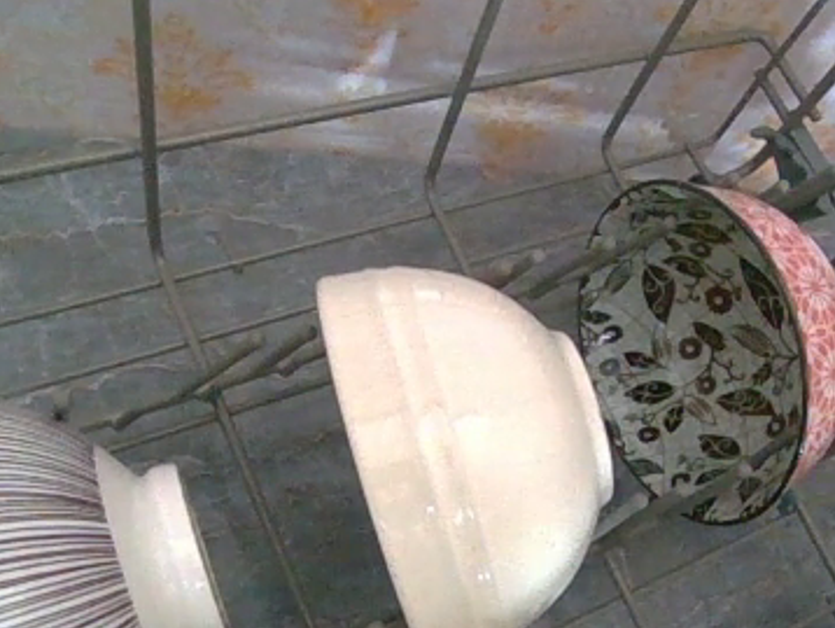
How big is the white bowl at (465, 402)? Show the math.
Physical size ≈ 9.4 cm
Edge pixels: (431, 271), (529, 621)
Size in the image = √((529 - 431)² + (621 - 271)²) = 363 px
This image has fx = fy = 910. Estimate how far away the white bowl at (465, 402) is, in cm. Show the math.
Distance = focal length · physical size / size in the image = 910 · 9.4 / 363 = 23.6 cm
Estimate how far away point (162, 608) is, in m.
0.206
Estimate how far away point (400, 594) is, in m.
0.213
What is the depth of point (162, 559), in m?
0.208
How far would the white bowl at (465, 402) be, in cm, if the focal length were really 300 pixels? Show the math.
Distance = focal length · physical size / size in the image = 300 · 9.4 / 363 = 7.8 cm
